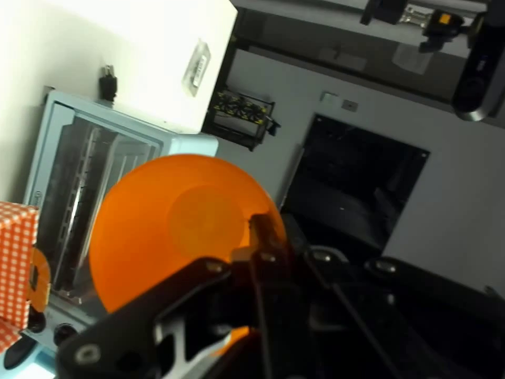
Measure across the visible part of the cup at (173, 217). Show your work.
Real span ~ 8.1 cm
Edges: (89, 254), (256, 181)
Span in pixels = sqrt((256 - 89)**2 + (254 - 181)**2) = 182 px
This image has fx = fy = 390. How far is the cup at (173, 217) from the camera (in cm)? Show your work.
Depth = focal length * real span / span in pixels = 390 * 8.1 / 182 = 17.4 cm
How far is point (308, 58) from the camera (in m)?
4.037
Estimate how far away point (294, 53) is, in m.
4.061
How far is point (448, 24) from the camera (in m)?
0.408
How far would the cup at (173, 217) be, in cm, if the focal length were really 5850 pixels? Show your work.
Depth = focal length * real span / span in pixels = 5850 * 8.1 / 182 = 260.4 cm
